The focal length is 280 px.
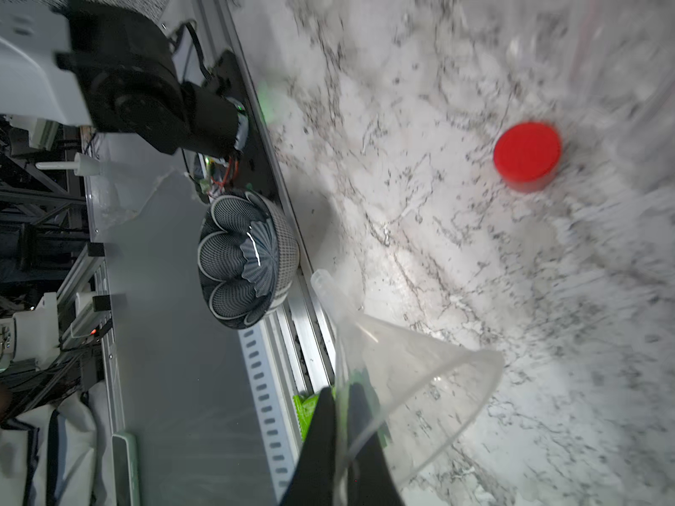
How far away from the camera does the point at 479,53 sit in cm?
18.6

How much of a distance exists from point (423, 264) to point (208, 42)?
40.2cm

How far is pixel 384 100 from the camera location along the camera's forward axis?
22.6 cm

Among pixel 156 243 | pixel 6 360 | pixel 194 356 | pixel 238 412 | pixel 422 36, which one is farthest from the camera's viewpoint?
pixel 6 360

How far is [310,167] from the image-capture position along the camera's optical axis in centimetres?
27.1

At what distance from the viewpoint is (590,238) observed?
15.6cm

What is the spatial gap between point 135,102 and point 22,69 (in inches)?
2.43

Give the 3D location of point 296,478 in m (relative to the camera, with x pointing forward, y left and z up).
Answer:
(0.062, 0.009, -0.045)

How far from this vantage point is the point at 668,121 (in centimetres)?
13.8

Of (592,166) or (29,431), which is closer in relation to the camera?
(592,166)

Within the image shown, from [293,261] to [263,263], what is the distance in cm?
6.9

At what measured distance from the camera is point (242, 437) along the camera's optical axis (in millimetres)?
323

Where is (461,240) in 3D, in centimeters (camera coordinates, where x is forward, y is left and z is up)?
(19.3, -8.4, 0.8)

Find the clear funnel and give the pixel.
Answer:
[416, 394]

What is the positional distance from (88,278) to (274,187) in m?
0.625

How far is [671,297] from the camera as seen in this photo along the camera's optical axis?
139 mm

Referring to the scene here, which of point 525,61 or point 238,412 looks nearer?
point 525,61

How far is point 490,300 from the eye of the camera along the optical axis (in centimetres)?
18.3
